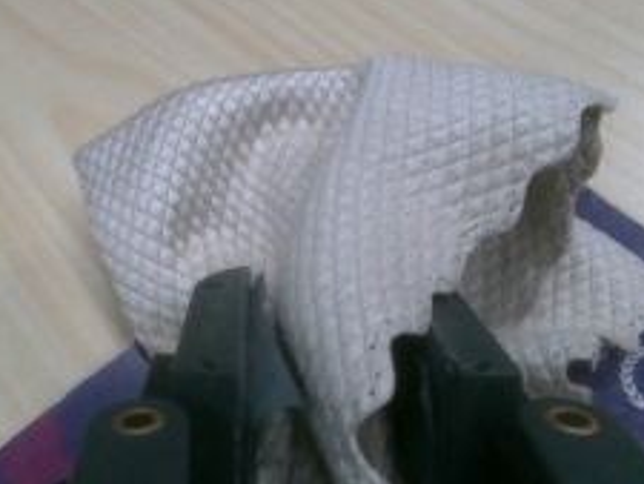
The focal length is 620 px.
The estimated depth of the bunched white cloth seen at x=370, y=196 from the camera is 8.7 centimetres.
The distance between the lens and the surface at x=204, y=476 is 6.6 centimetres.
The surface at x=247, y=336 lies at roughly 8.1 centimetres from the camera.
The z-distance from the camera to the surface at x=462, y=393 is 6.9 centimetres.
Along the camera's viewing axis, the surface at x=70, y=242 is 13.3 centimetres out.
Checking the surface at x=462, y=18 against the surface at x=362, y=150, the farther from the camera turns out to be the surface at x=462, y=18.
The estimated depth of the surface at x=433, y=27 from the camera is 18.3 centimetres.
